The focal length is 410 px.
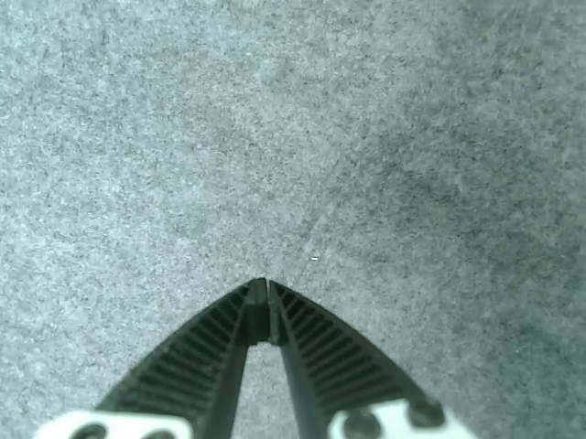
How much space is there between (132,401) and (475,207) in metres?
0.179

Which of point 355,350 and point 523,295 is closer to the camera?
point 355,350

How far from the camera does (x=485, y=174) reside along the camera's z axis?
0.663 feet

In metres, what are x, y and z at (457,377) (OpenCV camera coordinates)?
(0.085, 0.081, 0.214)

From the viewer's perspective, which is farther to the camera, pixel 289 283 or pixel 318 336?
pixel 289 283

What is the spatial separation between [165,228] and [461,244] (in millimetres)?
149

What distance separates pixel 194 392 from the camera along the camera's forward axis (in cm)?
8.3

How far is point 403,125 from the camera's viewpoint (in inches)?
7.92

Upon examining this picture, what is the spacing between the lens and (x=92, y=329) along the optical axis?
8.55 inches

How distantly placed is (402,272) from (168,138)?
13.6 centimetres

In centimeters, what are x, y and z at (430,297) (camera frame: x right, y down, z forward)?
(7.1, 3.9, 21.1)

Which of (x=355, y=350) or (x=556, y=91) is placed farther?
(x=556, y=91)

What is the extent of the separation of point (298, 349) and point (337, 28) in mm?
158

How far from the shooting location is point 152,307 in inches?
8.46

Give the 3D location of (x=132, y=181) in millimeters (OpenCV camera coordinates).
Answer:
(-80, -20, 209)

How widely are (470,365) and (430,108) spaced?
131 millimetres

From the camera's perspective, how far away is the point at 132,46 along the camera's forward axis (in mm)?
202

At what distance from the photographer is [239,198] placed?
208mm

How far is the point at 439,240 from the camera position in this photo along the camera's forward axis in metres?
0.207

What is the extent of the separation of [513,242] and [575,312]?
4.8 cm

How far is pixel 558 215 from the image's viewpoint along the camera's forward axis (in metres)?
0.202
